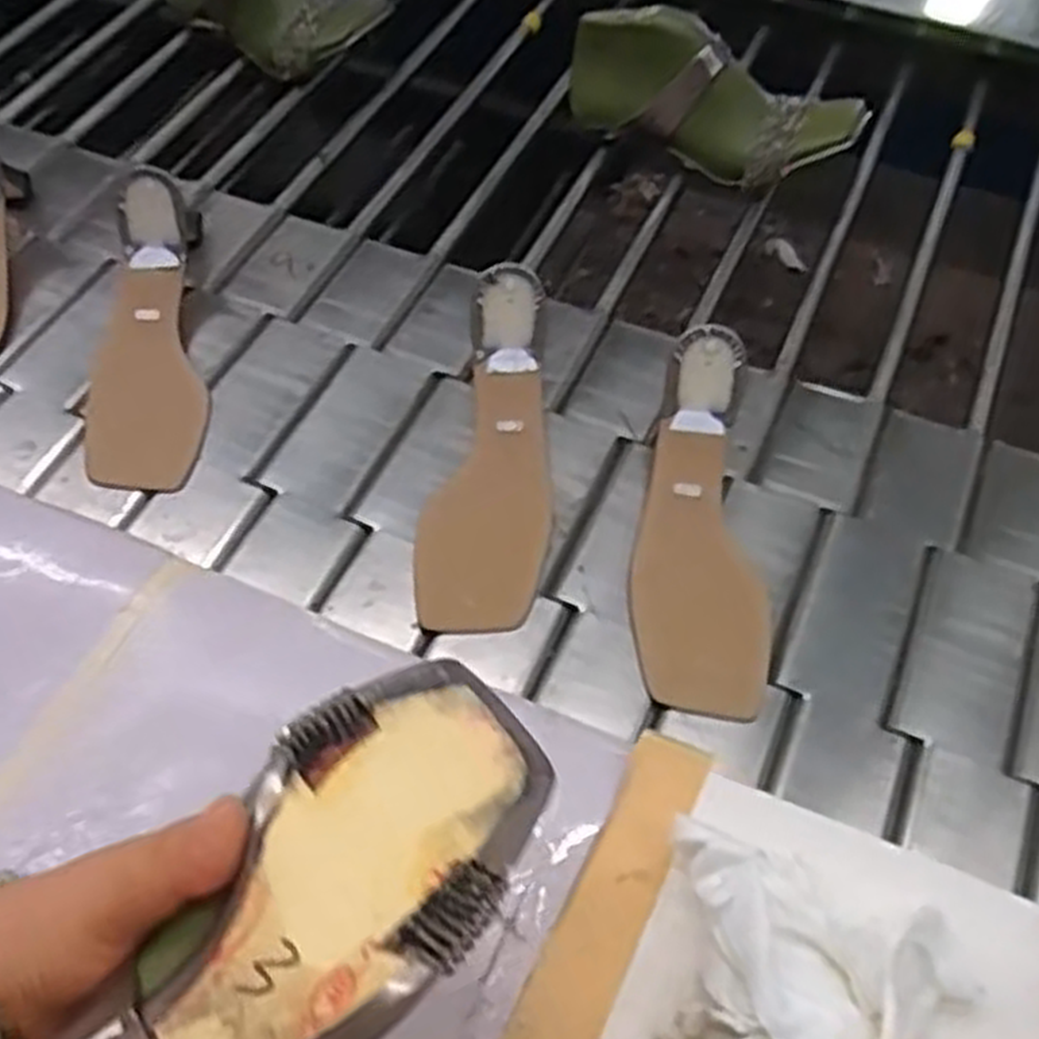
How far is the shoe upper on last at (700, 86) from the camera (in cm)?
75.3
